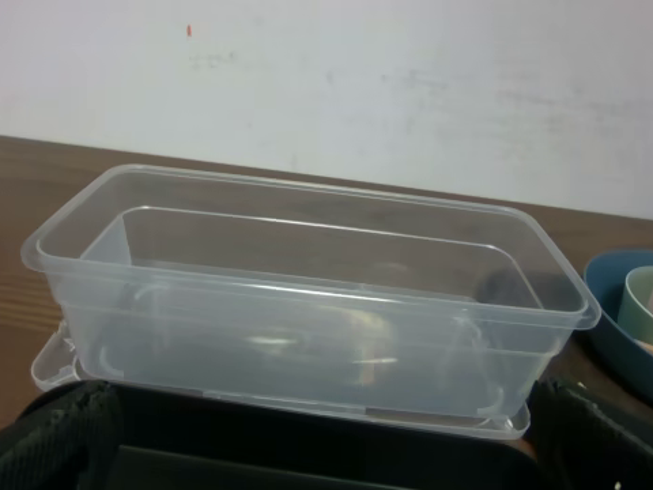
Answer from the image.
### What's the length of the vector from pixel (110, 332) to pixel (423, 116) (mm)? Just the number.
442

### whether pixel (471, 36) is farther from the viewer than pixel (344, 262)
Yes

### Looking at this photo, what's the depth of pixel (423, 116) (mm)? Just the number.
557

### Check if pixel (6, 193) is closer to camera than pixel (110, 332).
No

### Tell me the distance between the camera and pixel (285, 402). Use mm. Just the number.
285

